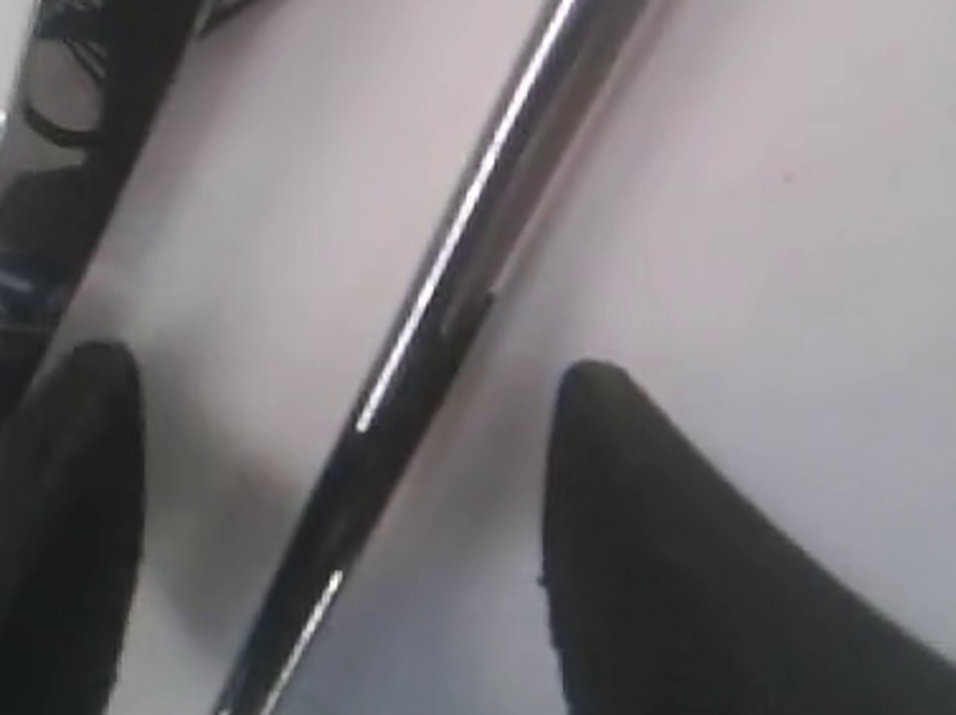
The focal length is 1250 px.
In the approach direction, what's the distance between the fingertips and the spoon handle at (561, 67)? Answer in millimeters.
Answer: about 16 mm
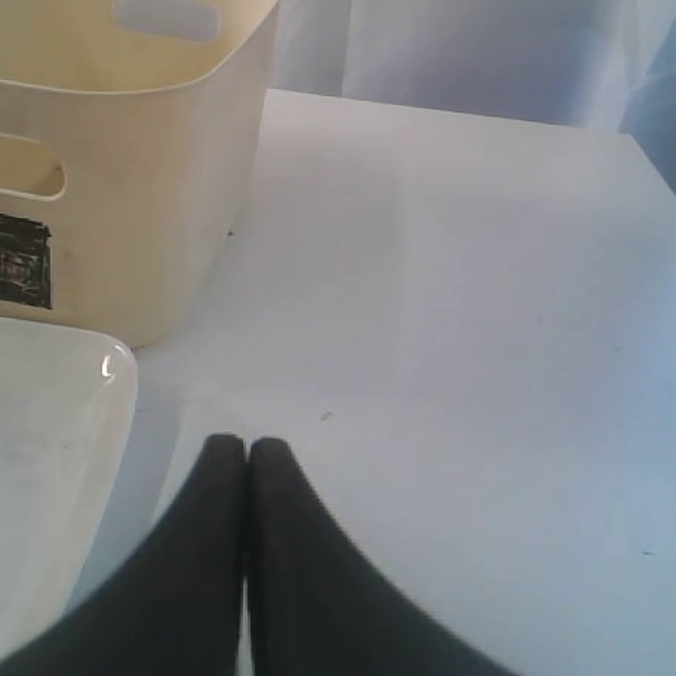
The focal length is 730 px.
In the approach direction, what's the distance between the fingertips and the square bin at (68, 156)? Answer in millimeters.
Answer: about 200 mm
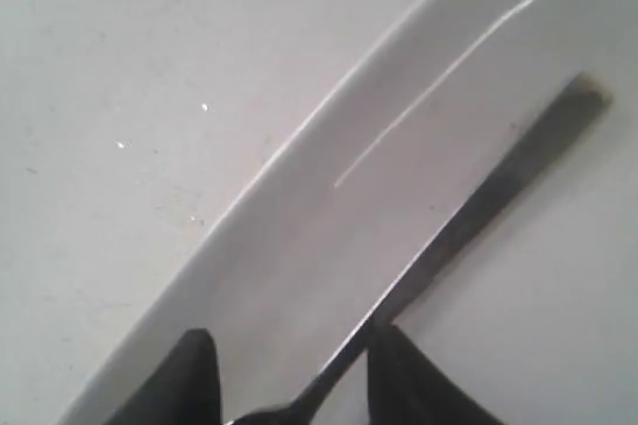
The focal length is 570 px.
In the approach direction, what's the distance between the fingertips and the white plate at (560, 373)? Answer in millimeters.
Answer: about 22 mm
